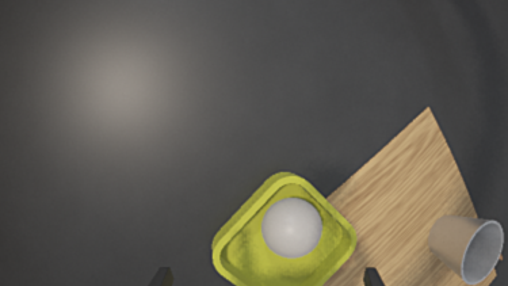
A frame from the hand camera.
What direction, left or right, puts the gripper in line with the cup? right
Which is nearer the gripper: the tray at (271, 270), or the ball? ball
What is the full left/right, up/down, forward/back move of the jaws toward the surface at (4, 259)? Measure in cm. 32.1 left, then 9.4 down, then 5.9 forward
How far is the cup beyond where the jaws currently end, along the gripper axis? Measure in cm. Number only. 13.8
